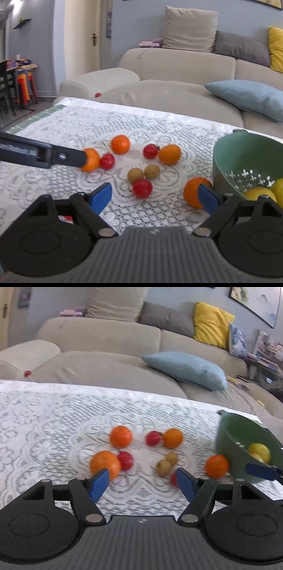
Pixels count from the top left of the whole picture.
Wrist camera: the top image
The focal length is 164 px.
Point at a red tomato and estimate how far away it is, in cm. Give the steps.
Location: (142, 188)
Edges: (131, 188), (152, 188)
Size in the image = 152 - 131 = 21 px
Physical size ≈ 3.2 cm
Depth = focal length · physical size / size in the image = 164 · 3.2 / 21 = 25.0 cm
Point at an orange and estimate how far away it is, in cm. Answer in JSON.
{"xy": [192, 191], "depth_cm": 22.4}
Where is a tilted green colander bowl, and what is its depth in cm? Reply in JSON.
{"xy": [230, 157], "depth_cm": 27.9}
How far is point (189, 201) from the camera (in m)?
0.228
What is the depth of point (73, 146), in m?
0.371
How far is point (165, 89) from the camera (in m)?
0.835
